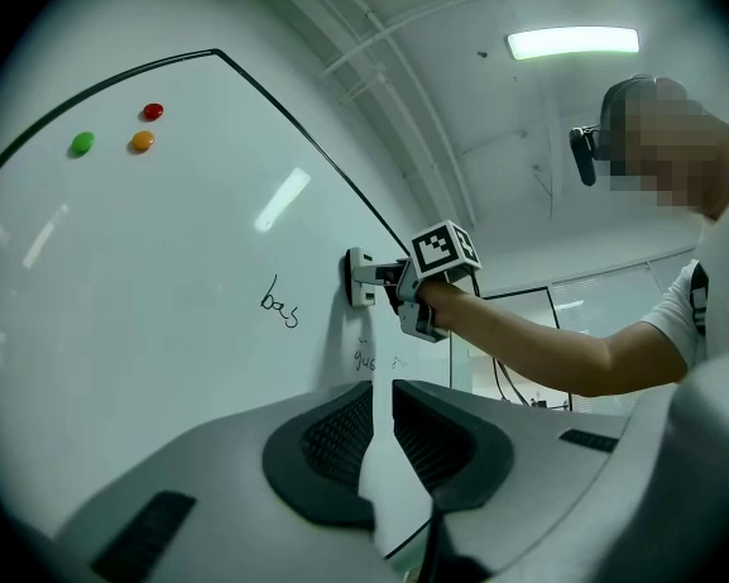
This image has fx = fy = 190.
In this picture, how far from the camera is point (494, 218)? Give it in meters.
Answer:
2.225
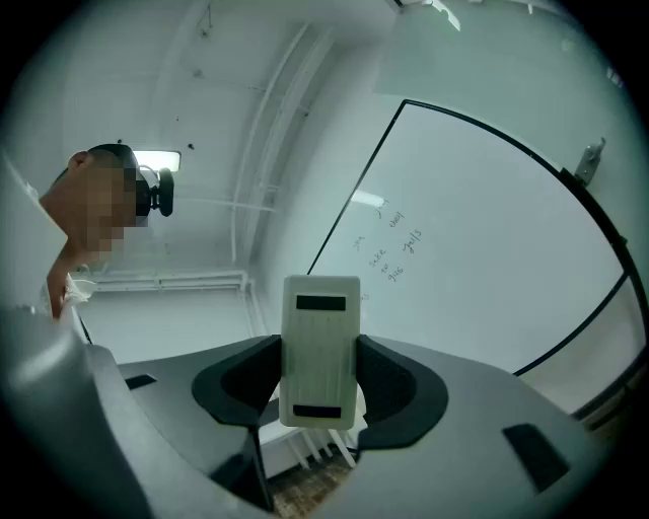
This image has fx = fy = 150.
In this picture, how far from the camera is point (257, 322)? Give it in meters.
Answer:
2.070
